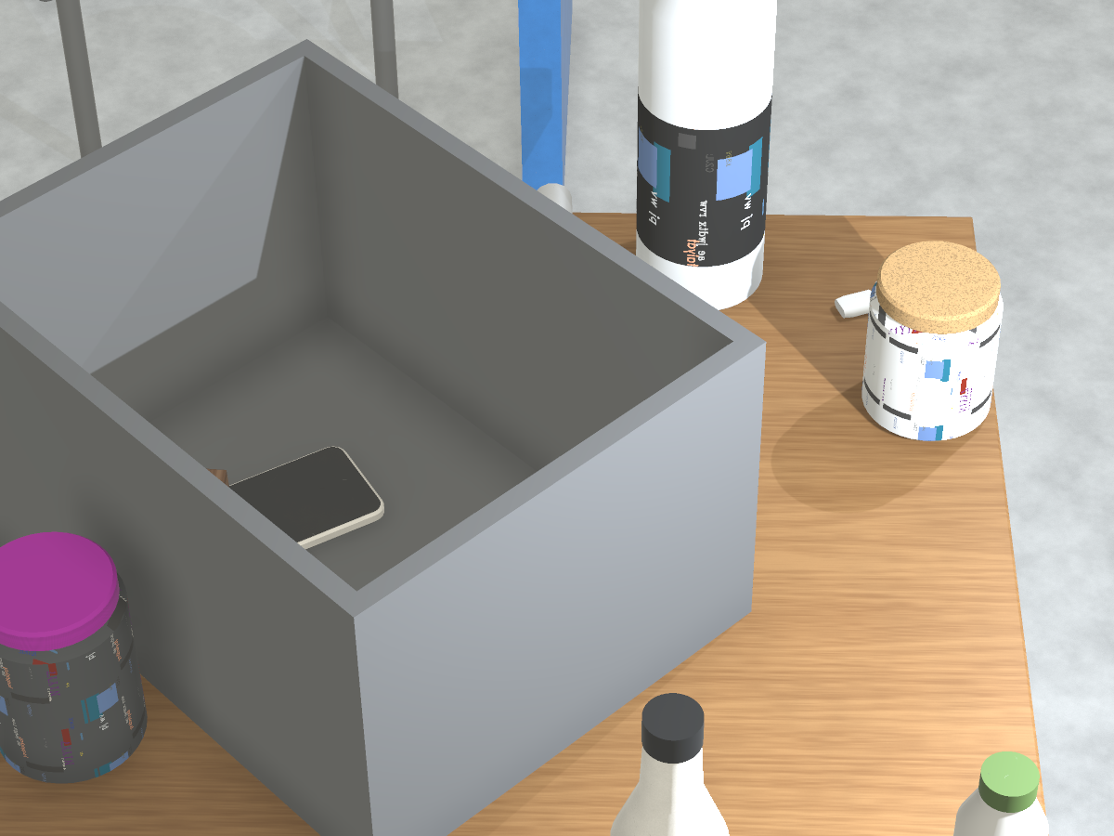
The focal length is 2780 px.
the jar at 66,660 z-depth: 1.53 metres
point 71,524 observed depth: 1.63 metres
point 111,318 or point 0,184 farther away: Point 0,184
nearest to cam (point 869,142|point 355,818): Point 355,818
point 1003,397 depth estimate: 3.15 metres
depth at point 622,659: 1.61 metres
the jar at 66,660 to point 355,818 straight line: 0.18 metres
